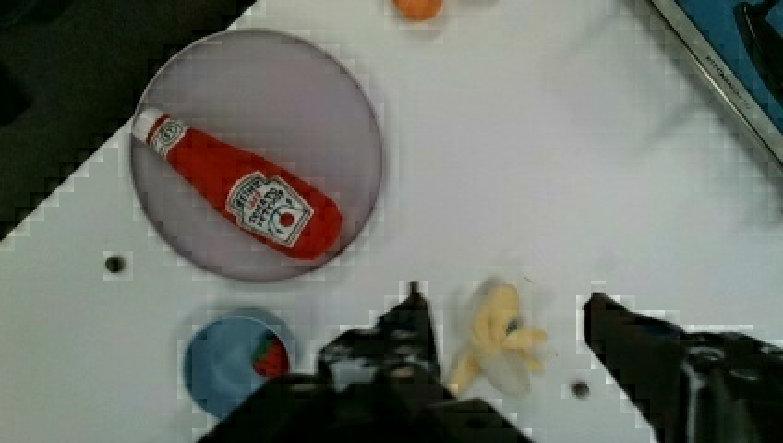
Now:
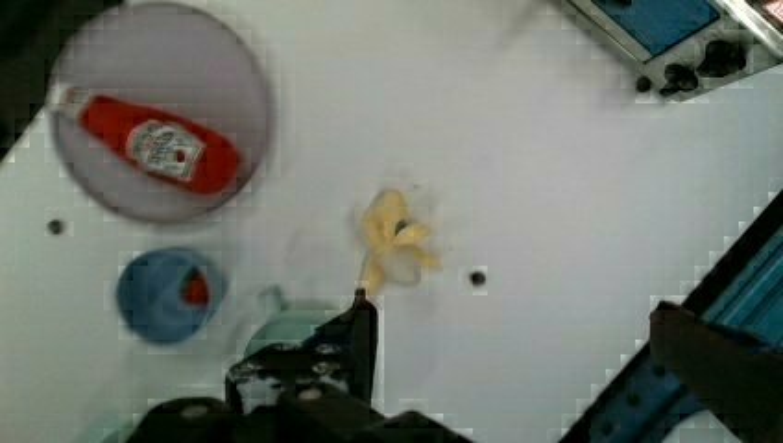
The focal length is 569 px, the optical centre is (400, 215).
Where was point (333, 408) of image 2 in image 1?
on the gripper
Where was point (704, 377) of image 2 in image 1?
on the gripper
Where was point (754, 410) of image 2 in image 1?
on the gripper
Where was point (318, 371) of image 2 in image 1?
on the gripper
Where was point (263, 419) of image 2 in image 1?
on the gripper
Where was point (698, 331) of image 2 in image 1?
on the gripper
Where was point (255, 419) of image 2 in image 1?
on the gripper
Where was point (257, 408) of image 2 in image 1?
on the gripper
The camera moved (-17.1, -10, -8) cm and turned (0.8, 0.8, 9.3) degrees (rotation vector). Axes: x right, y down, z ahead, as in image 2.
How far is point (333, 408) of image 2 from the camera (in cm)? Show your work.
Match in image 1: it moves with the camera, so can't triangulate
Depth ~ 9.5 cm
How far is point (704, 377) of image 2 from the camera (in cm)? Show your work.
Match in image 1: it moves with the camera, so can't triangulate
Depth ~ 14.5 cm
